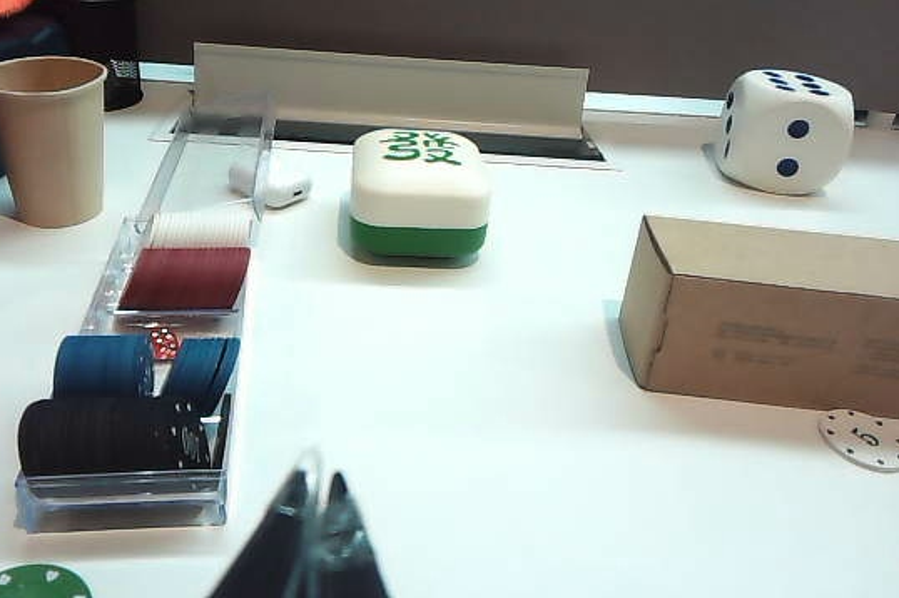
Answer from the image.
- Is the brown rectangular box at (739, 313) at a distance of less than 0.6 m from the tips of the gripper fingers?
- yes
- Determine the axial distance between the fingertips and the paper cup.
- roughly 0.348 m
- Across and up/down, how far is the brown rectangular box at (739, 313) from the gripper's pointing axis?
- right 0.171 m; down 0.141 m
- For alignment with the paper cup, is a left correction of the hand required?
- yes
